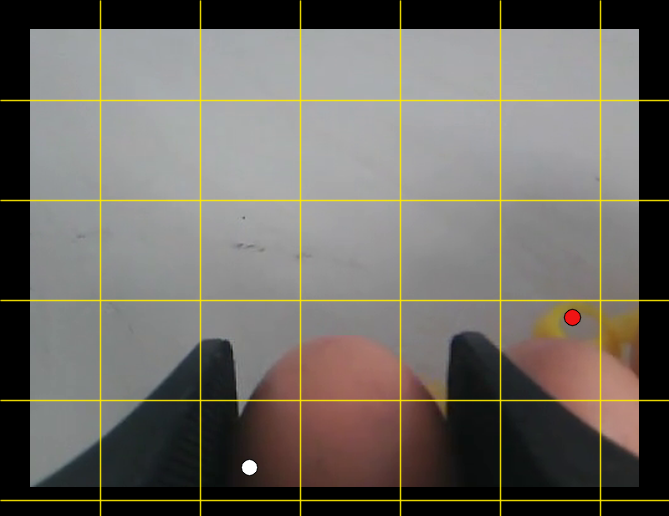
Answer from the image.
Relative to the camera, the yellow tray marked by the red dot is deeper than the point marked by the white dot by 114 millimetres.
